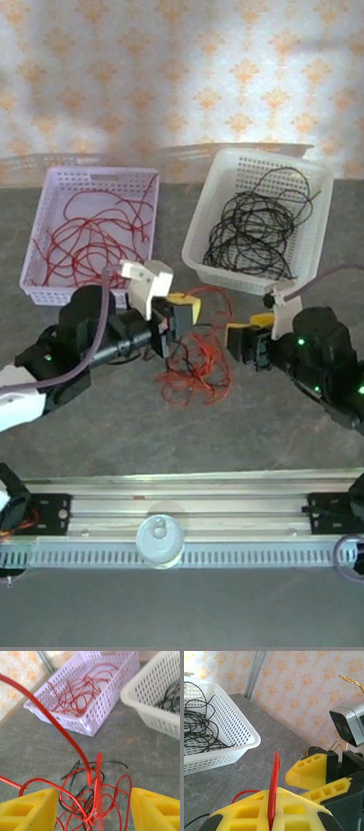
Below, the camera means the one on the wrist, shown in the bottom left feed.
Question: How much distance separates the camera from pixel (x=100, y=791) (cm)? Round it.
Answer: 30 centimetres

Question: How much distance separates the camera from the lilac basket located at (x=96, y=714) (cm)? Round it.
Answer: 37 centimetres

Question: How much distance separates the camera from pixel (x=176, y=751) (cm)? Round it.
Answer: 28 centimetres

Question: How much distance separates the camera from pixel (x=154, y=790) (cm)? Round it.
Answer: 26 centimetres

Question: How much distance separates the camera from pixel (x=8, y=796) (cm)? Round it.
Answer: 38 centimetres

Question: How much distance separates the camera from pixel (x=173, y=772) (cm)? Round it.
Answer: 26 centimetres

